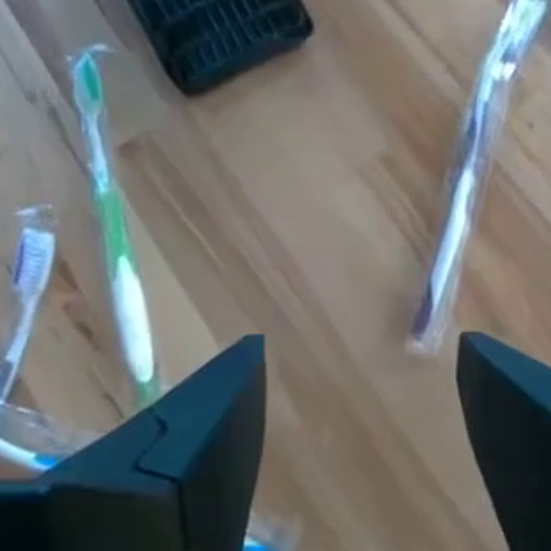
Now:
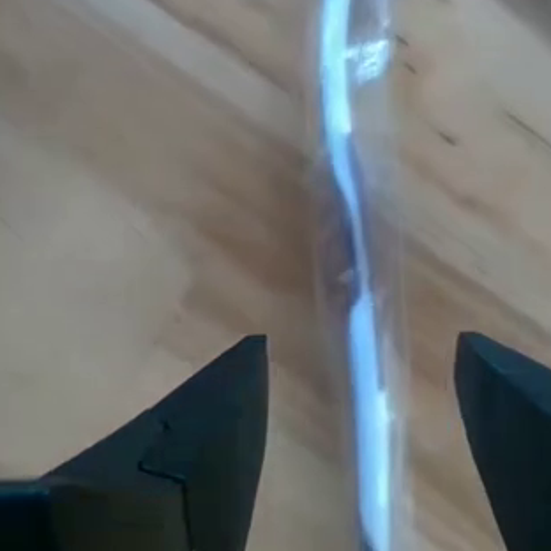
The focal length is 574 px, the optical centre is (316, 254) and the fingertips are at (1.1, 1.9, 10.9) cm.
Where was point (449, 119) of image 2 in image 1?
[534, 118]
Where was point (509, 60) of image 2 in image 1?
out of view
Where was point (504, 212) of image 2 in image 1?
[549, 169]
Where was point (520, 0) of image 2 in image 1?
out of view
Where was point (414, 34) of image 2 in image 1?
[525, 78]
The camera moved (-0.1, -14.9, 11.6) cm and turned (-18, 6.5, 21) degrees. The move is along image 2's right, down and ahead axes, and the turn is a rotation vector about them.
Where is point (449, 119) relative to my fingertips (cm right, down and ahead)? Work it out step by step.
In image 1: (534, 118)
Lens distortion: small
Without the rotation = (534, 118) rotated by (18, -6.5, -21) degrees = (386, -154)
Shift in y = -154 - 119 = -273 px
Pixels from centre = -154 - 254 = -408 px
Depth = (focal length * move down - pixels from centre * move ahead) / shift = (574 * (-14.9) - (-408) * 11.6) / (-273) = (-8552.6 - (-4732.8)) / (-273) = -3819.8 / (-273) = 14.0 cm
Right of the camera = (x - centre x) * depth / focal length = (449 - 316) * 14.0 / 574 = 3.2 cm
Down from the camera = (y - centre y) * depth / focal length = (119 - 254) * 14.0 / 574 = -3.3 cm
Offset = (right, down, depth) - fingertips = (3.2, -3.3, 14.0) - (1.1, 1.9, 10.9) = (2.1, -5.2, 3.1) cm
If I closed now, would that point be between the fingertips? no
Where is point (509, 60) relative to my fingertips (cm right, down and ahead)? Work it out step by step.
In image 1: out of view, so can't triangulate
Depth by eye: about 13.8 cm
Right of the camera = (x - centre x) * depth / focal length = (509 - 316) * 13.8 / 574 = 4.6 cm
Down from the camera = (y - centre y) * depth / focal length = (60 - 254) * 13.8 / 574 = -4.7 cm
Offset = (right, down, depth) - fingertips = (4.6, -4.7, 13.8) - (1.1, 1.9, 10.9) = (3.5, -6.6, 2.9) cm
If I closed now, would that point be between the fingertips? no
